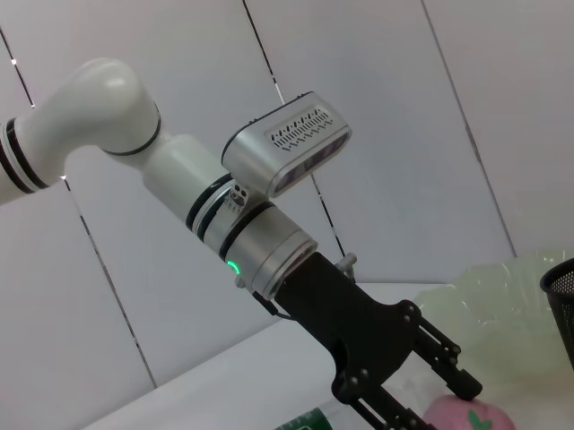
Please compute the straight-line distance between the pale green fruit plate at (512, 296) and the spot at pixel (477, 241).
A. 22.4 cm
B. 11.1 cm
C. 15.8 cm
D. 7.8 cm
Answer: C. 15.8 cm
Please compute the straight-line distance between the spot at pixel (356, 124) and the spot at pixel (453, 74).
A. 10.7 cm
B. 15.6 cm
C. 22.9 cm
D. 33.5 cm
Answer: C. 22.9 cm
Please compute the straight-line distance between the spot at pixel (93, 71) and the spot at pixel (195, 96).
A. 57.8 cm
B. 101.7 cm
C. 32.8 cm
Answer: A. 57.8 cm
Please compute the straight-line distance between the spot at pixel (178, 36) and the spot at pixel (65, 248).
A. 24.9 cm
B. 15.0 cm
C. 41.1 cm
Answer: C. 41.1 cm
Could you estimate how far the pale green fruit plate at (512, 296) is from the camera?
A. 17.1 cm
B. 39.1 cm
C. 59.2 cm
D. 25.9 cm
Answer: C. 59.2 cm
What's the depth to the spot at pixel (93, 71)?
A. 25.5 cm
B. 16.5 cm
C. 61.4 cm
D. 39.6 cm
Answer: D. 39.6 cm
